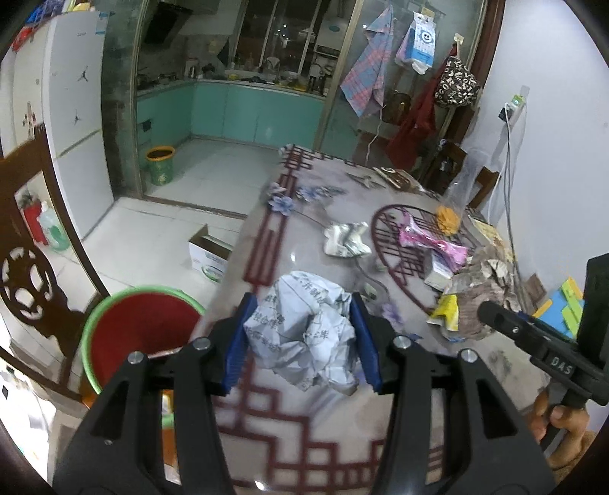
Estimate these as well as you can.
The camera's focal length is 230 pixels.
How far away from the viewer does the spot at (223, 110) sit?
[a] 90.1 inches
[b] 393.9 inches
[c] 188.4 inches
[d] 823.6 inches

a

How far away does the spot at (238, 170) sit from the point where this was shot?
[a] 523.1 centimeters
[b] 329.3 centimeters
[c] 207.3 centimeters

c

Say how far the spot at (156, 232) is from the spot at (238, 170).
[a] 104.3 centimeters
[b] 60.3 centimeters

a

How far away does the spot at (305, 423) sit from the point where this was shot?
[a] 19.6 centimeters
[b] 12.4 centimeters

a

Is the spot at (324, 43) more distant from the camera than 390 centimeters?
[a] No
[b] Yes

a

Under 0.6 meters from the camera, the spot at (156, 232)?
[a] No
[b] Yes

a

